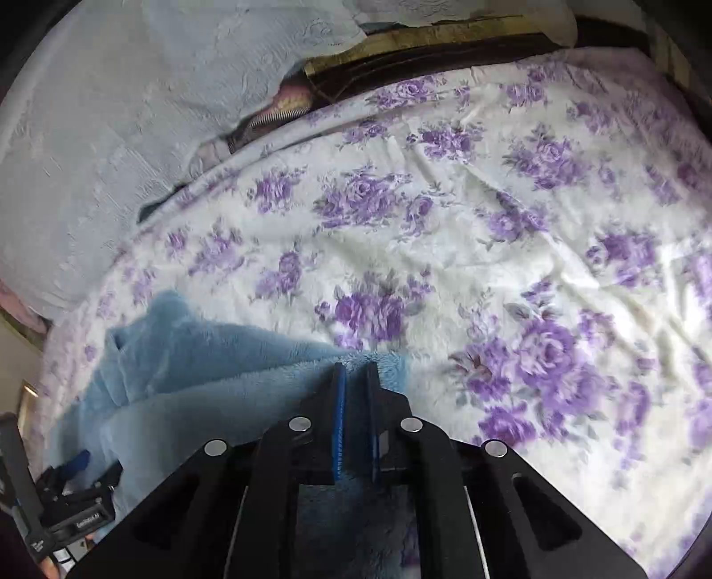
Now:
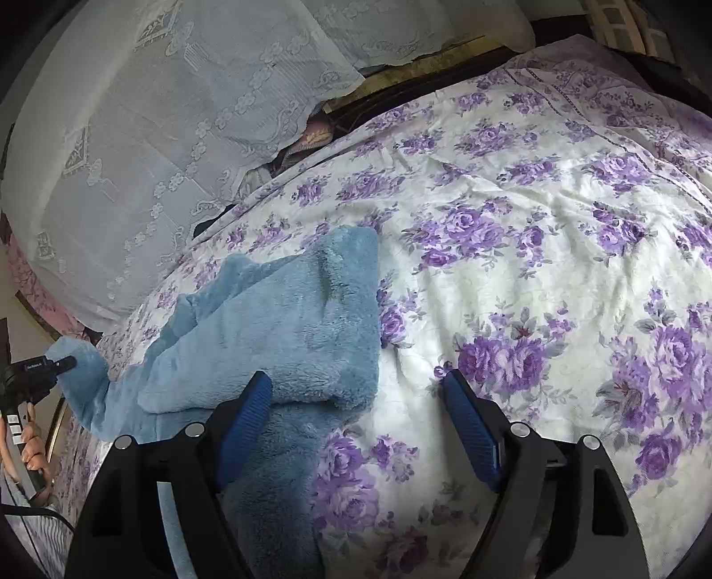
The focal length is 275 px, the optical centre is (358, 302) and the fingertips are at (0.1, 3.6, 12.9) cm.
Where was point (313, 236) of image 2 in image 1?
[274, 275]
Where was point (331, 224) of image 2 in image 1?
[304, 258]
